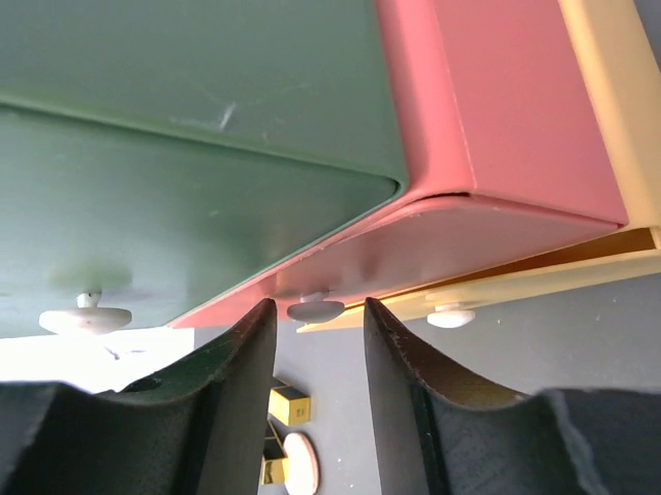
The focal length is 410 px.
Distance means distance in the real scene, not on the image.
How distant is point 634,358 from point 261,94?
18.2 cm

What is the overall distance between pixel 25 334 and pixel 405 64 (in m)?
0.185

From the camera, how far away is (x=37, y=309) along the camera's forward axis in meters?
0.119

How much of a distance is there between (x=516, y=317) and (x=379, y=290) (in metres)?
0.096

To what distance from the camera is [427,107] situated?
0.062 metres

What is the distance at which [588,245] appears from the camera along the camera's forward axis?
0.109 meters

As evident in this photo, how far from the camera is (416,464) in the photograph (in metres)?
0.065

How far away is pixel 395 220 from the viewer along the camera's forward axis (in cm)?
6.7

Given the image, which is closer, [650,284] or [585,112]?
[585,112]

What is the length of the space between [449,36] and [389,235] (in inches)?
1.41

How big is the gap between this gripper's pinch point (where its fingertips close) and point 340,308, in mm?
8

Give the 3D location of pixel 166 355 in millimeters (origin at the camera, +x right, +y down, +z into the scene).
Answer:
(-304, 194, 749)

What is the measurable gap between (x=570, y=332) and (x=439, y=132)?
159 millimetres

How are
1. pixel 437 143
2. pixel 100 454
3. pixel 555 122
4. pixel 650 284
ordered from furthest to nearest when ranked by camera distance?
pixel 650 284 > pixel 555 122 > pixel 437 143 > pixel 100 454

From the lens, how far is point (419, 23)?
2.61 inches

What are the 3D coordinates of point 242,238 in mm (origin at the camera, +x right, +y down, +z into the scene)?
(-15, -2, 71)

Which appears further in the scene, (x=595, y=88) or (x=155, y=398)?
(x=595, y=88)

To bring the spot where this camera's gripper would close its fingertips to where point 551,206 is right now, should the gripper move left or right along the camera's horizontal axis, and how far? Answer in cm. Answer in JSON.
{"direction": "right", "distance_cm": 4.5}

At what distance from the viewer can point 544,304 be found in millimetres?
191

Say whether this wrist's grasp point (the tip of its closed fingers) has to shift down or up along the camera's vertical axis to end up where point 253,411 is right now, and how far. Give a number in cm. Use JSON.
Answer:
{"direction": "down", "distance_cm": 1.9}

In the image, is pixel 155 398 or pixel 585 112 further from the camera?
pixel 585 112

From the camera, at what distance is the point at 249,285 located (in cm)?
11.2

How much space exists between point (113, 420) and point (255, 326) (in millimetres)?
70

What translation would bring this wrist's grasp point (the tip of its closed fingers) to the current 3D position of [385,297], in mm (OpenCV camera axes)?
(27, -1, 21)

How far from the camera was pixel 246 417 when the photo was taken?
0.293 ft

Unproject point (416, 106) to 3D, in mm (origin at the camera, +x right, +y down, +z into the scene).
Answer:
(13, -22, 62)

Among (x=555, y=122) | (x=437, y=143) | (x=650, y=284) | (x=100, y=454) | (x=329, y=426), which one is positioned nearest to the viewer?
(x=100, y=454)
